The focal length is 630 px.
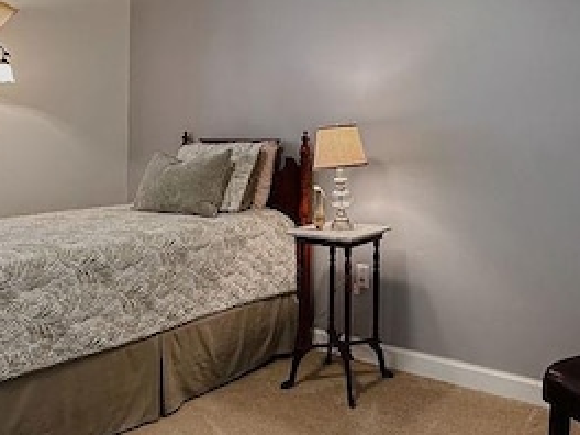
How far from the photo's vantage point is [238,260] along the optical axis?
10.4ft

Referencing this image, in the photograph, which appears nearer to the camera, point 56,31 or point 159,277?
point 159,277

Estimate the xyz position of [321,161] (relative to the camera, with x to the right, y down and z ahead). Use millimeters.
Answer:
(167, -276, 3077)

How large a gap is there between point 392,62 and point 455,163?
632mm

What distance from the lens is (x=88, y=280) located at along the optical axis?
2.52 metres

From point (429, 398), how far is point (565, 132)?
136cm

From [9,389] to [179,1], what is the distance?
9.22ft

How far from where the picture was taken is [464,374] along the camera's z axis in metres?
3.05

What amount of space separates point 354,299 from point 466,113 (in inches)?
46.6

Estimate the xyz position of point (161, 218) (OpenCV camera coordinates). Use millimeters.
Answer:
(-621, 2, 3177)

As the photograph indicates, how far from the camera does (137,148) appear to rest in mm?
4582

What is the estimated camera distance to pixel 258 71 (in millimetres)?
3790

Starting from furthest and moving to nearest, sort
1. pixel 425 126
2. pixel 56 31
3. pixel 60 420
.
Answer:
pixel 56 31 → pixel 425 126 → pixel 60 420

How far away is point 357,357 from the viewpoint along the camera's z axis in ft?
11.3

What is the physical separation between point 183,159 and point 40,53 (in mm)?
1257

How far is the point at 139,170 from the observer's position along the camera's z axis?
15.1 ft

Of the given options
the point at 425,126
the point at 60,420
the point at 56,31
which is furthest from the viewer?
the point at 56,31

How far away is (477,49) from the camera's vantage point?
2.91 metres

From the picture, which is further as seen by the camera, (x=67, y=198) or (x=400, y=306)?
(x=67, y=198)

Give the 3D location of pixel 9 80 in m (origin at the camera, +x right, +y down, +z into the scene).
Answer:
(-1.62, -0.81, 3.80)

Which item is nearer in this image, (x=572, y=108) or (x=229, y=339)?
(x=572, y=108)

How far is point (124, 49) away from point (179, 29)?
0.54 m

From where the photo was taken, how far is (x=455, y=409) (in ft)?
9.16
